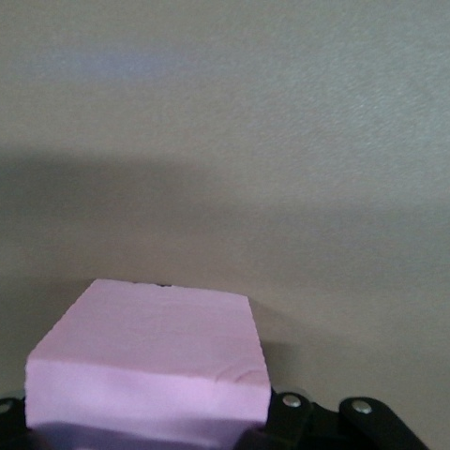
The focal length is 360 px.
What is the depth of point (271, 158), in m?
0.133
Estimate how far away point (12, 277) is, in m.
0.149
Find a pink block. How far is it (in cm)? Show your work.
Pixel: (146, 366)
Edges: (27, 365), (264, 365)
Size in pixels = 264 − 27 = 237 px
True size ≈ 6.4 cm
Depth = focal length × true size ÷ size in pixels = 360 × 6.4 ÷ 237 = 9.7 cm
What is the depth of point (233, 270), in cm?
14.3
